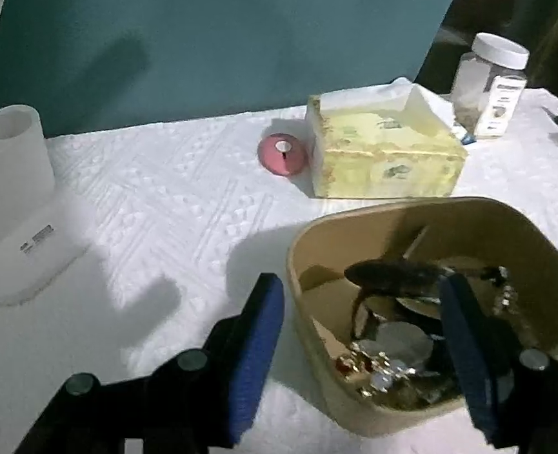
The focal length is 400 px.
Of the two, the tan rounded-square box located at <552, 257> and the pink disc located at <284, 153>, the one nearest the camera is the tan rounded-square box.
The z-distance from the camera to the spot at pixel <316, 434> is 179 mm.
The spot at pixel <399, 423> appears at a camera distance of 153 mm.
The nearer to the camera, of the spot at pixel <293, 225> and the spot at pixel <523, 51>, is the spot at pixel <293, 225>.
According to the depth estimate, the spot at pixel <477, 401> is 71 mm from the camera.
